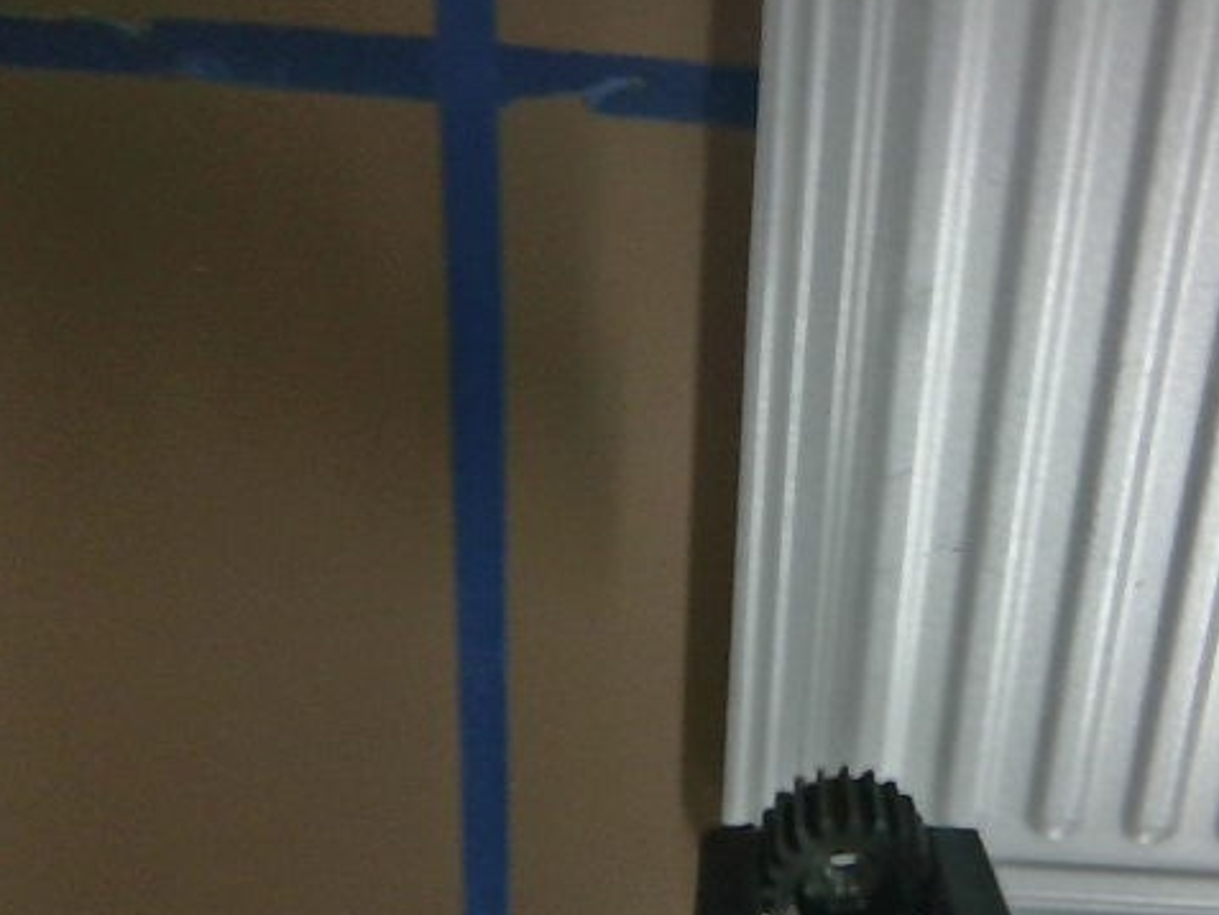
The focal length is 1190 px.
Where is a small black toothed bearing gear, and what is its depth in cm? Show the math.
Position in the image: (842, 839)
Edges: (762, 863), (928, 863)
Size in pixels = 928 − 762 = 166 px
Physical size ≈ 2.0 cm
Distance = focal length × physical size ÷ size in pixels = 1190 × 2.0 ÷ 166 = 14.3 cm
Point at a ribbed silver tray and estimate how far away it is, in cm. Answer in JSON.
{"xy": [1153, 430], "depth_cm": 22.0}
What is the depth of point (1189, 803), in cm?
24.9
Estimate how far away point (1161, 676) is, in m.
0.238
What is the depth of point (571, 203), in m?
0.206
